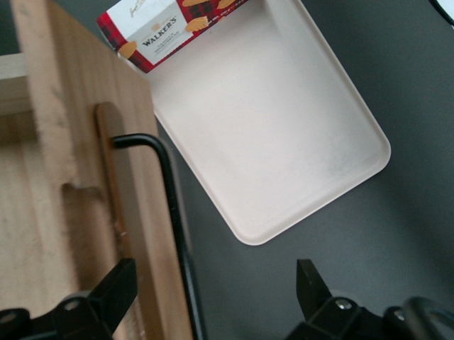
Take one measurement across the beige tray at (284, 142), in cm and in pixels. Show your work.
True size ≈ 31.9 cm
Edge pixels: (209, 29), (322, 206)
Size in pixels = √((322 - 209)² + (206 - 29)²) = 210 px
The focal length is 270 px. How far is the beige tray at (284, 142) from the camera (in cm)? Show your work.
Distance = focal length · true size / size in pixels = 270 · 31.9 / 210 = 41.0 cm
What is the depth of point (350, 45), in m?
0.400
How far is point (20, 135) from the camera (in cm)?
22.4
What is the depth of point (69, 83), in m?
0.137
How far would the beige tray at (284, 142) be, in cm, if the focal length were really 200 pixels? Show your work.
Distance = focal length · true size / size in pixels = 200 · 31.9 / 210 = 30.4 cm
